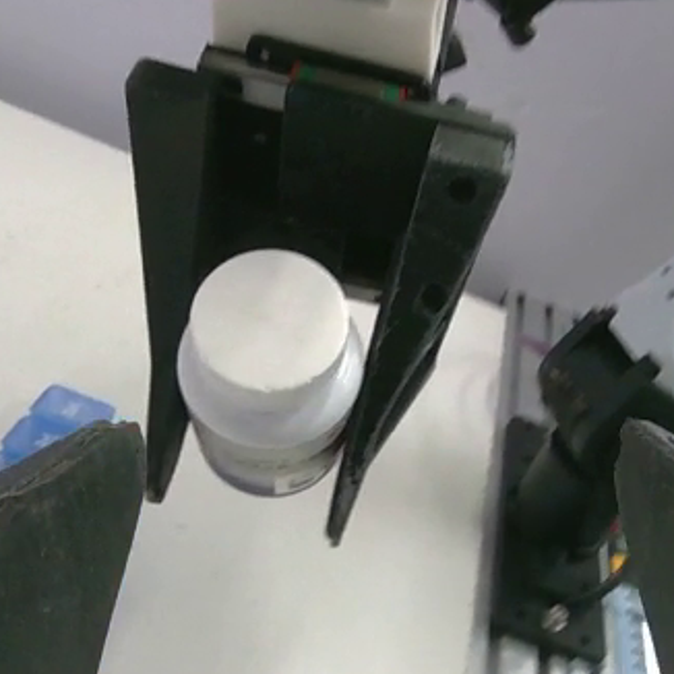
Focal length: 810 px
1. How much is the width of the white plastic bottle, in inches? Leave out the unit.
1.9
